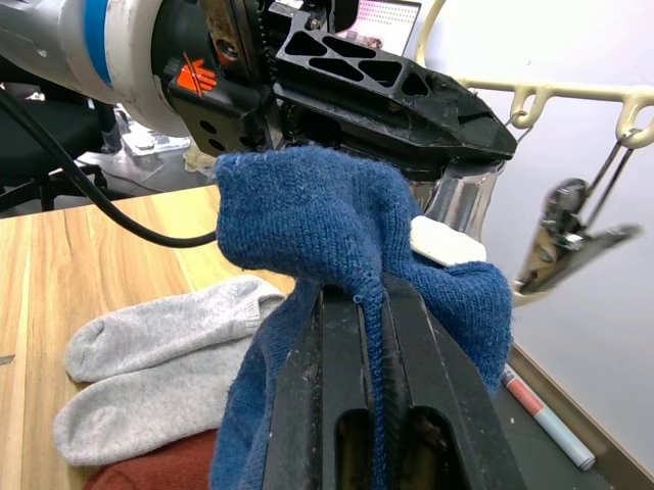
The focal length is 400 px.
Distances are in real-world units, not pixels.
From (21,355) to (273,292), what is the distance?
211 mm

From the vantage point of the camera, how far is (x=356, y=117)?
122mm

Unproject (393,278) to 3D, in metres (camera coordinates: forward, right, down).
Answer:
(0.093, 0.016, 0.008)

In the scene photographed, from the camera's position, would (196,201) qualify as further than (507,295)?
Yes

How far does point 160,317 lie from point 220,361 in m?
0.075

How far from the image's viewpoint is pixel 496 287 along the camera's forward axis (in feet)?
0.325

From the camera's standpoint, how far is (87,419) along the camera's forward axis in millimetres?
266

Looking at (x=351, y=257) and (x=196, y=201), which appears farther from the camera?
(x=196, y=201)

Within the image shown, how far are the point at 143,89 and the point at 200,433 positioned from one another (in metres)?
0.234

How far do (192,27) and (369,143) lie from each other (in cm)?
6.7

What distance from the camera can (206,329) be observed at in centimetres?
34.0

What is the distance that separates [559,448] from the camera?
1.055 metres

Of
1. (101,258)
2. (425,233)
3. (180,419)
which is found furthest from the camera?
(101,258)

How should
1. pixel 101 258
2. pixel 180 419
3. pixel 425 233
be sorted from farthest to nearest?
1. pixel 101 258
2. pixel 180 419
3. pixel 425 233

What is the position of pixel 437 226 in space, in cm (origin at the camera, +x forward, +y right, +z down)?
(12.0, 3.3, -0.5)

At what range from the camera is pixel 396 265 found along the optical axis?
3.95 inches

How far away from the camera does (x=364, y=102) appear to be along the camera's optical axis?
12.1 centimetres

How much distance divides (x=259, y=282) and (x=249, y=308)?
0.042 m

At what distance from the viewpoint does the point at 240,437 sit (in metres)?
0.124

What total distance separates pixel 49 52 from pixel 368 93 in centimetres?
12.1

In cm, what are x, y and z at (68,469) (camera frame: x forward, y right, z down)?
(25.5, -16.7, 14.7)

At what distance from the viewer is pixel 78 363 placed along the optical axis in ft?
1.010

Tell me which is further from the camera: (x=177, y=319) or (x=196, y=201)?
(x=196, y=201)
